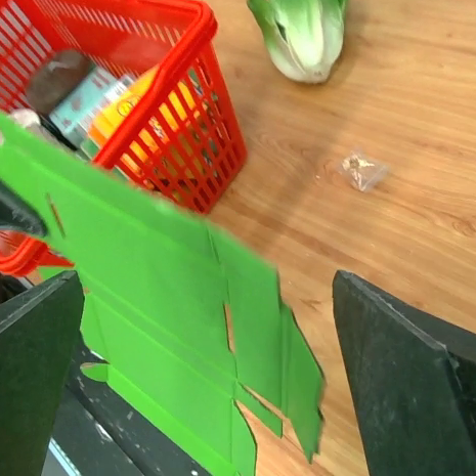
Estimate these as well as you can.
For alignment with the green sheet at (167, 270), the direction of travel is left.
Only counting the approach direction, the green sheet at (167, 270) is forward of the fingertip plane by three centimetres.
